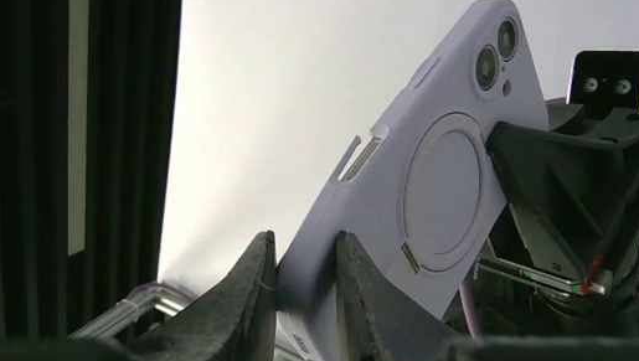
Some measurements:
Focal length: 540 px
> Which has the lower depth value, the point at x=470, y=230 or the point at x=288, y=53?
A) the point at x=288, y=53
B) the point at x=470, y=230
B) the point at x=470, y=230
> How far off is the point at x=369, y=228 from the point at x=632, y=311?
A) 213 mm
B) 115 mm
A) 213 mm
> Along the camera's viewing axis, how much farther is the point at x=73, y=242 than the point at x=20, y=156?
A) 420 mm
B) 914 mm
A) 420 mm
